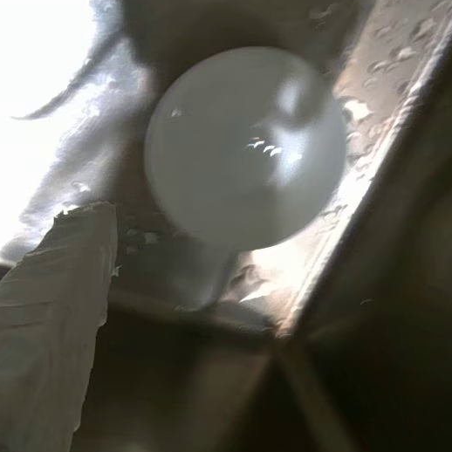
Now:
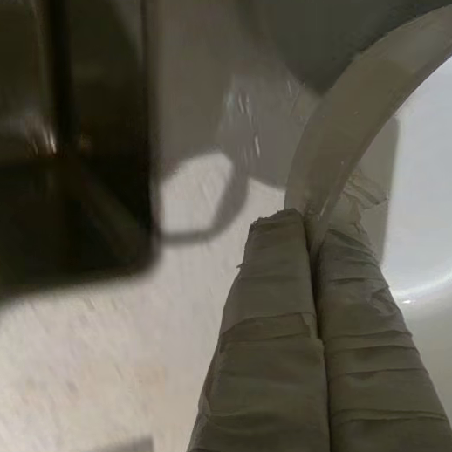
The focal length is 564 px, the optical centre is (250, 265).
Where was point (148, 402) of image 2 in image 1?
out of view
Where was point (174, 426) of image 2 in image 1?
out of view
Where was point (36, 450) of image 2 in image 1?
out of view
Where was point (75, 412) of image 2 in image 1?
out of view
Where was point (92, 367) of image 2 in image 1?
out of view
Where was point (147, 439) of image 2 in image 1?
out of view
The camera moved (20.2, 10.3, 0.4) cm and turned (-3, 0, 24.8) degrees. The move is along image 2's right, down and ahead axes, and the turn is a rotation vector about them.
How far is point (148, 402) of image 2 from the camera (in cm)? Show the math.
In image 1: out of view, so can't triangulate
Estimated depth ~ 31.7 cm
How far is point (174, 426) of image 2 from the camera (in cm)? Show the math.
In image 1: out of view, so can't triangulate
Estimated depth ~ 33.2 cm
